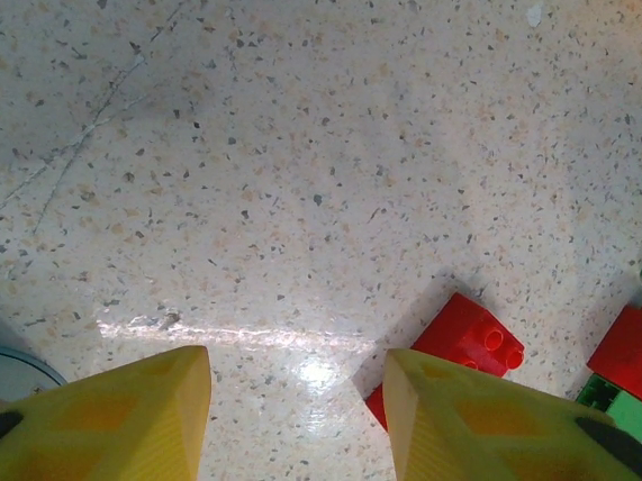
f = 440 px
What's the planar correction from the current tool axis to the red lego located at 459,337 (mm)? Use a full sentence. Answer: In the gripper's frame, pointing the fingers straight at the red lego located at 459,337 calls for a shift of 67 mm to the right and 54 mm down.
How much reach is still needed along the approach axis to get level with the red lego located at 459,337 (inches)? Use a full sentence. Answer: For the fingertips to be even with the red lego located at 459,337, the arm must advance 2.7 in.
